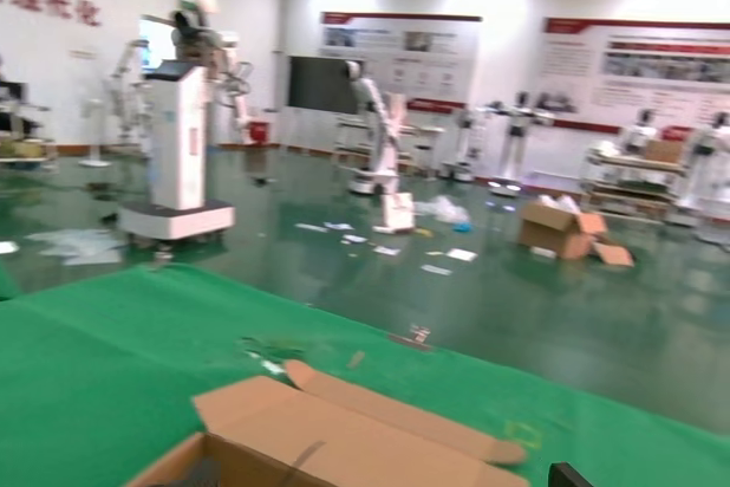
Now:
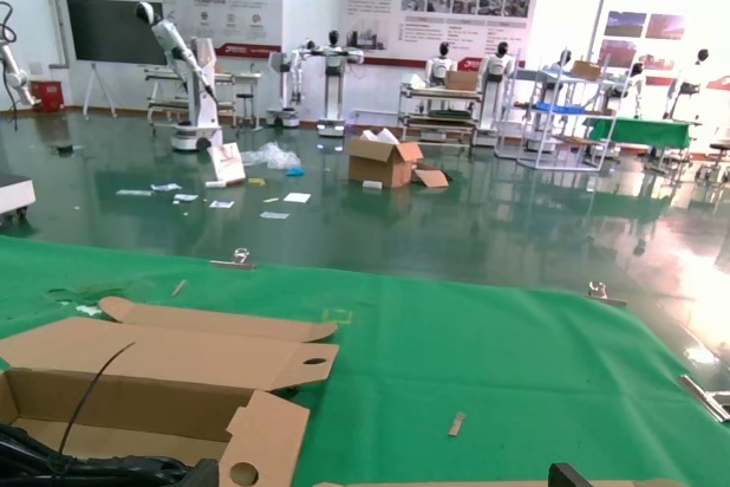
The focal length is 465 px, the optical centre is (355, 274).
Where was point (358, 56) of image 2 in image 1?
[545, 117]
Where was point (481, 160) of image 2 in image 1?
[674, 240]
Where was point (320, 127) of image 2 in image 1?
[494, 184]
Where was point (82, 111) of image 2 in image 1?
[280, 149]
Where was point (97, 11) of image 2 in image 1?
[309, 66]
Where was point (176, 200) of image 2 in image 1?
[346, 240]
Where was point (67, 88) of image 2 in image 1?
[274, 128]
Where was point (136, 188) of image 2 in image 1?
[313, 223]
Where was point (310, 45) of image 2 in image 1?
[497, 104]
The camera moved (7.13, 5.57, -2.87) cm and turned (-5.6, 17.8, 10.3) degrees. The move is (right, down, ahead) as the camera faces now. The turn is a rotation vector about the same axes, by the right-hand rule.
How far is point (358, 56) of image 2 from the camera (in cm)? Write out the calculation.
In image 1: (545, 117)
Lens distortion: small
With the camera's turn undone = (545, 117) rotated by (5.6, -17.8, -10.3) degrees = (362, 58)
Parallax in x = 362 - 358 = 4 px, too small to triangulate
Estimated depth: about 522.3 cm
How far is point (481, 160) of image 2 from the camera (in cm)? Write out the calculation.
In image 1: (674, 240)
Lens distortion: small
With the camera's turn undone = (674, 240) rotated by (5.6, -17.8, -10.3) degrees = (485, 164)
Parallax in x = 485 - 481 = 4 px, too small to triangulate
Estimated depth: about 511.3 cm
